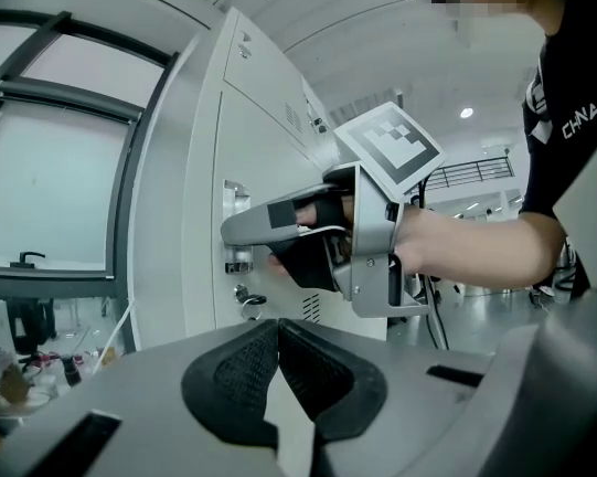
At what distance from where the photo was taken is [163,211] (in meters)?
0.119

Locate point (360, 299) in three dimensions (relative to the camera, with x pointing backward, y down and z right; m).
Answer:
(-0.123, 0.047, 0.048)

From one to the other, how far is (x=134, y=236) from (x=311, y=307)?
306mm

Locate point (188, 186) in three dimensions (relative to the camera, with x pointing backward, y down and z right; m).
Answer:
(-0.139, -0.052, -0.107)

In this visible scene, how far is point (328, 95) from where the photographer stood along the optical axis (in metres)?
1.498

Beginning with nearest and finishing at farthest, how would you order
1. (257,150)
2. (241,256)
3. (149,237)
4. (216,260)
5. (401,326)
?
(149,237) → (216,260) → (241,256) → (257,150) → (401,326)

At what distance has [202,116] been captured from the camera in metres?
0.154

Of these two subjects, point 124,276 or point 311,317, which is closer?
point 124,276

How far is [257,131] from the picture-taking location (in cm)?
24.0

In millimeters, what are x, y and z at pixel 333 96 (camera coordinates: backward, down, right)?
(-1489, -1530, 421)

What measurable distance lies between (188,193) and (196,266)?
0.236ft

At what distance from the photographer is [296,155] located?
0.348 m

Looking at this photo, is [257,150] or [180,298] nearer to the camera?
[180,298]

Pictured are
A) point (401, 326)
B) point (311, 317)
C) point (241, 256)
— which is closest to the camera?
point (241, 256)

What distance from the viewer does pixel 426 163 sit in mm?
111

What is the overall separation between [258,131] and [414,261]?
28.0cm

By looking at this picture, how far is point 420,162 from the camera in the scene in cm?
11.1

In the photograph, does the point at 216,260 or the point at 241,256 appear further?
the point at 241,256

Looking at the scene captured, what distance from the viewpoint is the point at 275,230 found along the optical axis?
0.130 m

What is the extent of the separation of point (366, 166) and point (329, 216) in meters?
0.047

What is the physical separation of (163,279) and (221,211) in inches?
3.61

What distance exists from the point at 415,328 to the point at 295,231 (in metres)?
2.163

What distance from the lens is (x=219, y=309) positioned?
0.152 m
